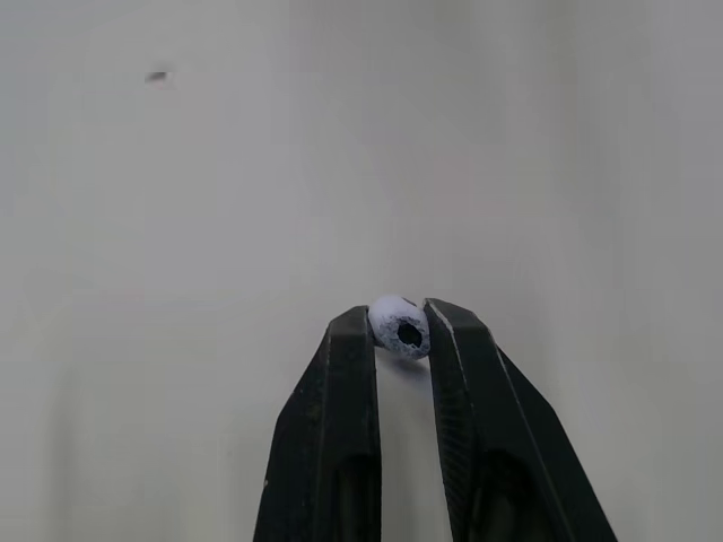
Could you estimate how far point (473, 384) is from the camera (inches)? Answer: Roughly 2.7 inches.
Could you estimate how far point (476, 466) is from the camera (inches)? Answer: Roughly 2.5 inches.
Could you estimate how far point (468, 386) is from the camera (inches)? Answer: Roughly 2.7 inches.
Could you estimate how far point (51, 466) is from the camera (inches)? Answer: Roughly 4.1 inches.
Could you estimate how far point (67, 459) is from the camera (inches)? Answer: Roughly 4.1 inches.
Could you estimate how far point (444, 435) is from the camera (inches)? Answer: Roughly 3.1 inches.
